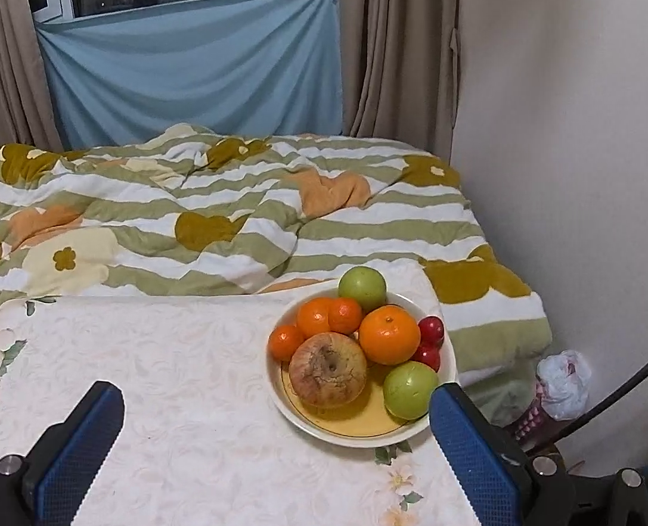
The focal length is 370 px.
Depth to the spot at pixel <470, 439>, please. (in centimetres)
8.3cm.
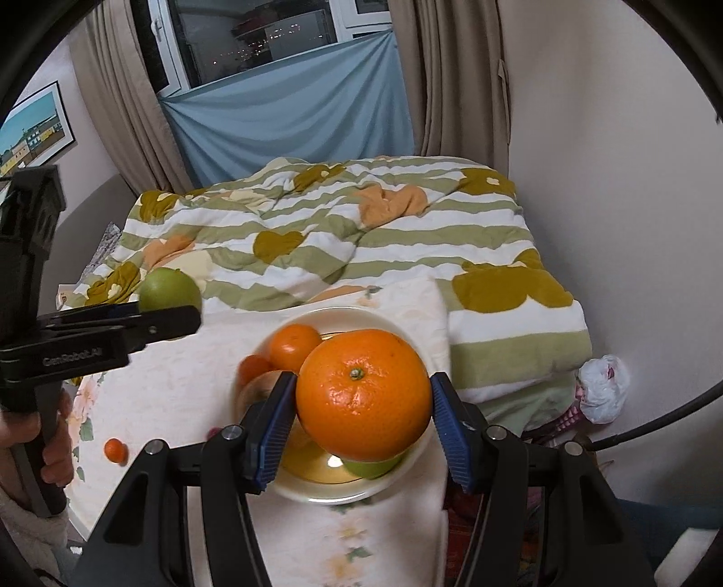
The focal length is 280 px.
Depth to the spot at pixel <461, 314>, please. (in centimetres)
44.8cm.
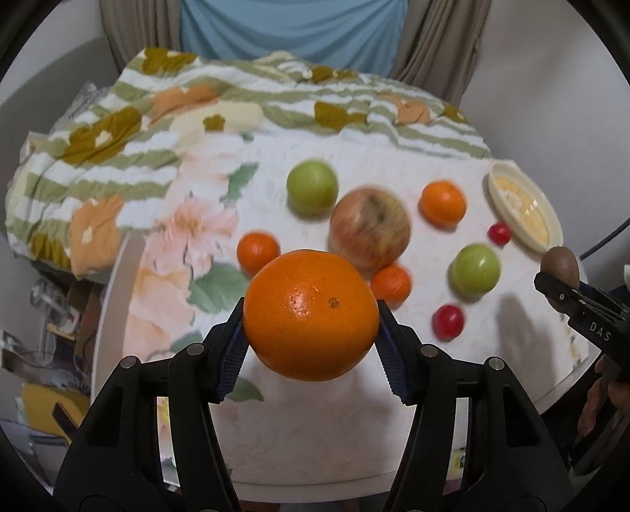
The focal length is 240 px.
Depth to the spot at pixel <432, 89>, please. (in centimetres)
119.1cm.
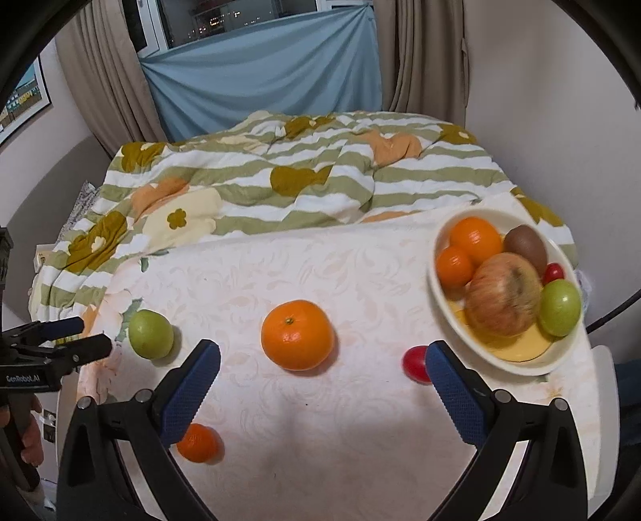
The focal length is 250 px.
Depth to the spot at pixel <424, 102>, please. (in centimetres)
102.1cm.
